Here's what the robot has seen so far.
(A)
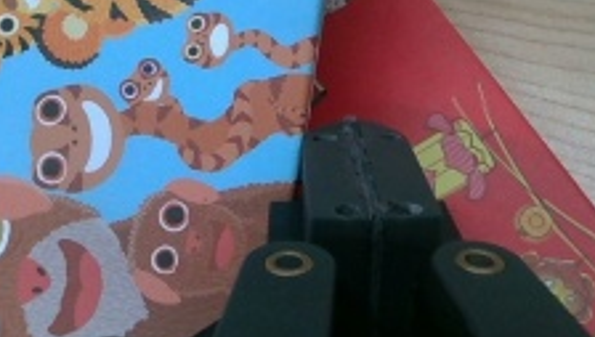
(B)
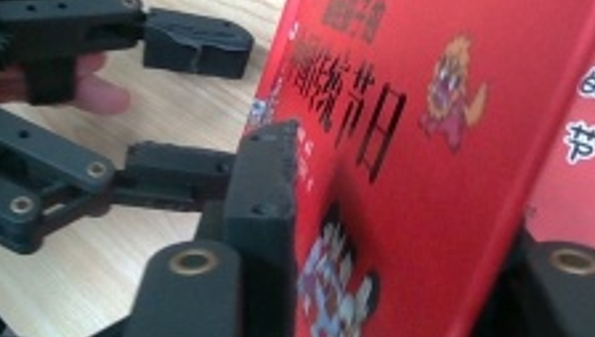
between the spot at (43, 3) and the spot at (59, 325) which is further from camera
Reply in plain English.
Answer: That would be the spot at (59, 325).
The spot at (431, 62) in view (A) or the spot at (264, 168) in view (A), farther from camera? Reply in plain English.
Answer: I'd go with the spot at (431, 62) in view (A).
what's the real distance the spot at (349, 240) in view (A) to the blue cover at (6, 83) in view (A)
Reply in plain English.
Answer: Close to 5.9 cm.
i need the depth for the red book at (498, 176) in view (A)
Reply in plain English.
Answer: 10.8 cm from the camera.
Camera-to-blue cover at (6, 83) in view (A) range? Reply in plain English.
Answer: It's about 9.1 cm away.
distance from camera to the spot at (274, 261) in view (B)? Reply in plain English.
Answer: Approximately 7.9 cm.
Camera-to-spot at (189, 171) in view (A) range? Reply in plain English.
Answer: About 9.2 cm from the camera.
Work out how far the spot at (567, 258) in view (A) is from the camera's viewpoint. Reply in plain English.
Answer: Maybe 9.9 cm.
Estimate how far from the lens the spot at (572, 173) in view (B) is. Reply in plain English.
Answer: About 18.3 cm from the camera.
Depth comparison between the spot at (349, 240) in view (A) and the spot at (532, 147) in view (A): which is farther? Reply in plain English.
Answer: The spot at (532, 147) in view (A).
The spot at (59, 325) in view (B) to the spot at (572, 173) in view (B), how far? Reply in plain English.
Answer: That's roughly 26.4 cm.
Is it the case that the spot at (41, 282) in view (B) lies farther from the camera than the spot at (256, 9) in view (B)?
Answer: yes
